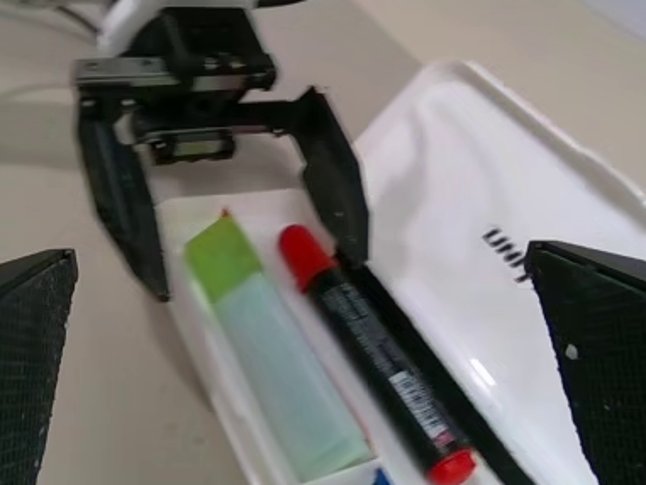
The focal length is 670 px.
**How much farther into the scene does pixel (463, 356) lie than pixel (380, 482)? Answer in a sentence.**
Seen from the camera, pixel (463, 356) lies further off than pixel (380, 482) by about 2.1 inches.

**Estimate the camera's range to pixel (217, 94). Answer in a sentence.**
From the lens, pixel (217, 94) is about 9.7 inches away.

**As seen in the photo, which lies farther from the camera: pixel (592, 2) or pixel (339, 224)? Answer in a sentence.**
Given pixel (592, 2) and pixel (339, 224), the farther one from the lens is pixel (592, 2).

